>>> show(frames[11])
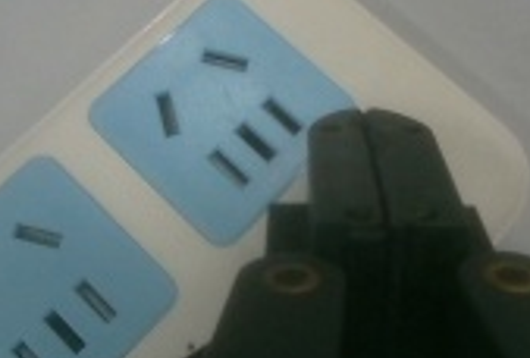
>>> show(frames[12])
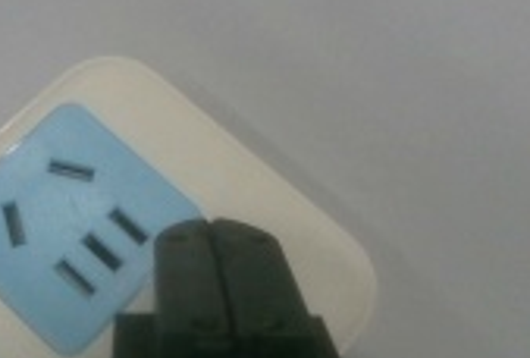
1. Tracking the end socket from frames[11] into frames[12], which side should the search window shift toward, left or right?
Left.
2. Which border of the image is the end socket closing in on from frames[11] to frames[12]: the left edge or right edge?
Left edge.
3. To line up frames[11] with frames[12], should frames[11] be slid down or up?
Down.
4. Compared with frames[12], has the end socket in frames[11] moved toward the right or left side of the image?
Right.
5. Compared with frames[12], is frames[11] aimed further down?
Yes.
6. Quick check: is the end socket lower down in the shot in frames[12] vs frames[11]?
Yes.
